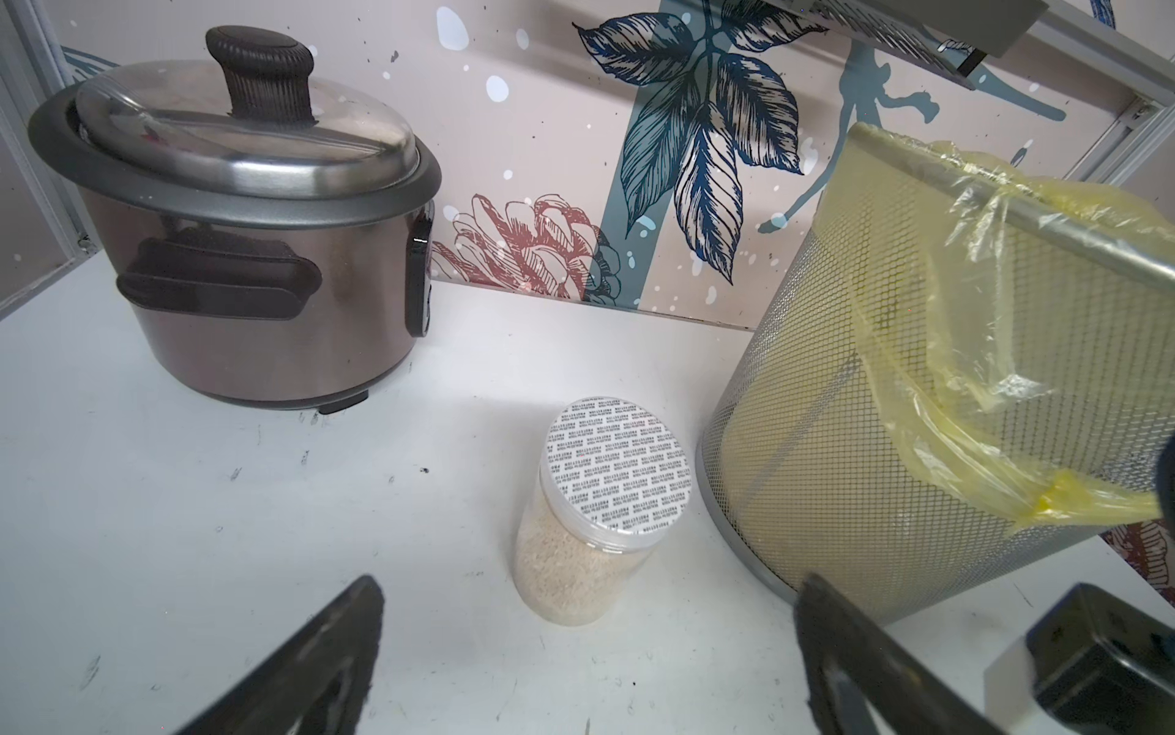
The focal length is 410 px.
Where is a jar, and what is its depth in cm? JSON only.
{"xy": [614, 483], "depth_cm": 21.2}
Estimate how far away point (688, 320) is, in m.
0.662
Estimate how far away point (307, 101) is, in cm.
26.1
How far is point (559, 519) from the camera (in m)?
0.209
